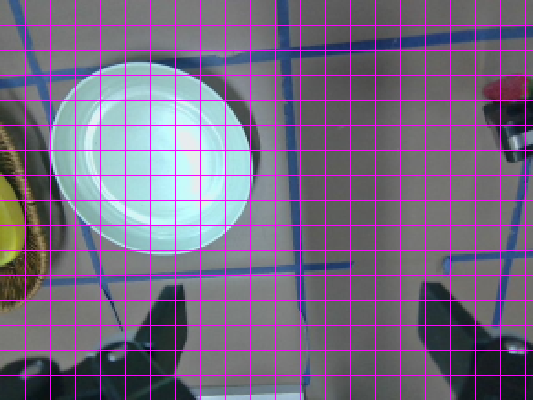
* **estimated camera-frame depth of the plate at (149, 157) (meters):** 0.395
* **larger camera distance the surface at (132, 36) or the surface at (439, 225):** surface at (439, 225)
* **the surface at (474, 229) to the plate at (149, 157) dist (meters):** 0.356
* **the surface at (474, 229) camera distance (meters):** 0.425
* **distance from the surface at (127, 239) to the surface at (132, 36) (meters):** 0.203
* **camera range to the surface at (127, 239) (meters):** 0.417
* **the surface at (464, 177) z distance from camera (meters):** 0.401
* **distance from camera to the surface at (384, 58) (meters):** 0.356
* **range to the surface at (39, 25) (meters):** 0.353
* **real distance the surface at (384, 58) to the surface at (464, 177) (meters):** 0.149
